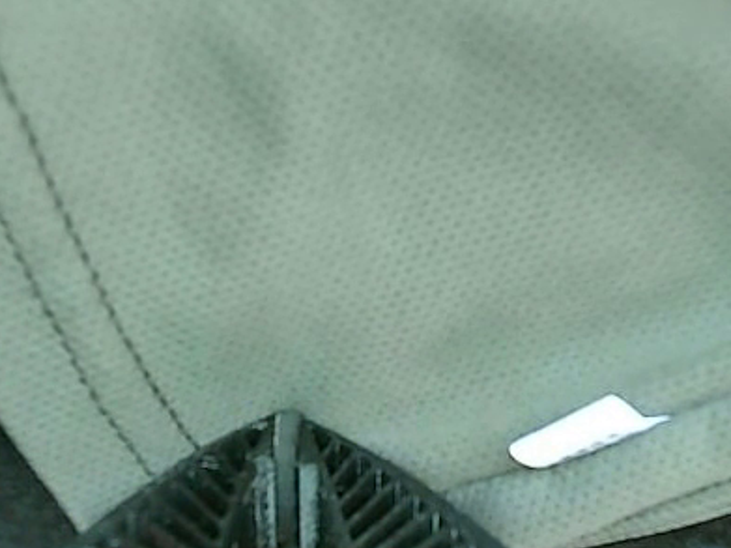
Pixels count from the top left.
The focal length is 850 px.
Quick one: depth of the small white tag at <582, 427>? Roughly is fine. Somewhere near 15 centimeters.
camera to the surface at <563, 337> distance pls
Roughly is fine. That's 15 centimeters.
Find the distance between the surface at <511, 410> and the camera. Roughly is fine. 15 centimeters.
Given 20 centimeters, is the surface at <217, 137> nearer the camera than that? Yep.
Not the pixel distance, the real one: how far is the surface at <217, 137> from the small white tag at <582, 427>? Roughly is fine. approx 8 centimeters
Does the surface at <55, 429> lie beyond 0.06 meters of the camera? Yep.
